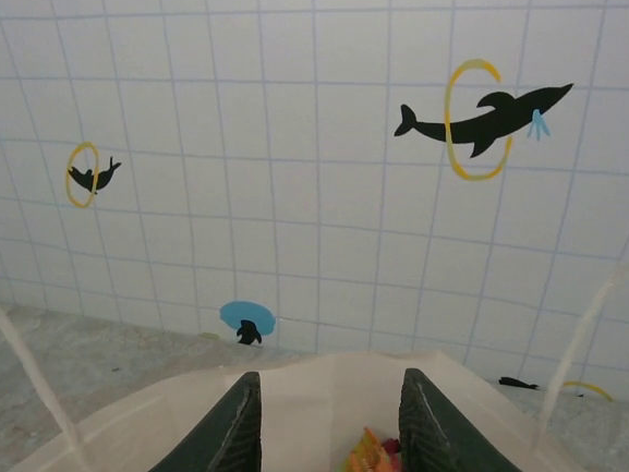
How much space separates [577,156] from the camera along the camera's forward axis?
44.5cm

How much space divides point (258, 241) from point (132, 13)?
31.8 centimetres

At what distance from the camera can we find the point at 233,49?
19.51 inches

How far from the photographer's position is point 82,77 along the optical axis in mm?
560

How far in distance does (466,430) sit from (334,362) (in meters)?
0.16

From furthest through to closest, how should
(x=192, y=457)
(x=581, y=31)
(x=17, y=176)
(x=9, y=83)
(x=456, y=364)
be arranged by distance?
1. (x=17, y=176)
2. (x=9, y=83)
3. (x=581, y=31)
4. (x=456, y=364)
5. (x=192, y=457)

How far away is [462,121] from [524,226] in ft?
0.47

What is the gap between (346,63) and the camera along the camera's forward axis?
471 millimetres

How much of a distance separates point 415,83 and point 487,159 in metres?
0.12

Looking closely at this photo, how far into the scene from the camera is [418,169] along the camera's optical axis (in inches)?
19.50

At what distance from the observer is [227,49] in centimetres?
49.7

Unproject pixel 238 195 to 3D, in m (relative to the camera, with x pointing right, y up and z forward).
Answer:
(-0.101, 0.054, 0.571)

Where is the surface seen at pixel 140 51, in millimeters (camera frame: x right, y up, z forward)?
(-215, 227, 526)

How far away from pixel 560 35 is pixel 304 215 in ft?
1.11

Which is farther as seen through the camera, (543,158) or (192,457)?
(543,158)

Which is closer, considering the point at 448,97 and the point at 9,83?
the point at 448,97

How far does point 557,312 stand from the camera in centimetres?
51.9

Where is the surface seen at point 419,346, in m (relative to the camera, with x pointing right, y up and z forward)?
(0.146, -0.154, 0.591)

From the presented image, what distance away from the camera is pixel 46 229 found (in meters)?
0.68

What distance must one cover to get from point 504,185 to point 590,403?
299 mm

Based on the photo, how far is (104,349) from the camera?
63.3 centimetres

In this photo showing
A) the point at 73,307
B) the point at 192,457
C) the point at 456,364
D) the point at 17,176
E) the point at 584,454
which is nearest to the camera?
the point at 192,457

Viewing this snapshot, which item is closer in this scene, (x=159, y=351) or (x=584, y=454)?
(x=584, y=454)
